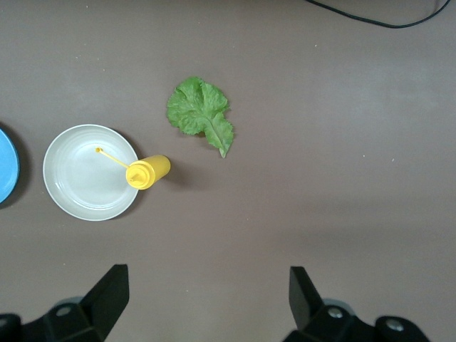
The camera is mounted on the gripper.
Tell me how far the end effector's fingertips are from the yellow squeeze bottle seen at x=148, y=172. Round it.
approximately 30 centimetres

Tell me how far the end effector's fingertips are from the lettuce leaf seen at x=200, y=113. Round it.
approximately 43 centimetres

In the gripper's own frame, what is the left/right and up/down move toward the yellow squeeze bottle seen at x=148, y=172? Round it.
11 centimetres to the left, 3 centimetres up

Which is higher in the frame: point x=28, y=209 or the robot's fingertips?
point x=28, y=209

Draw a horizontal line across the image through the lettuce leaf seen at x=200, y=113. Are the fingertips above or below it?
below

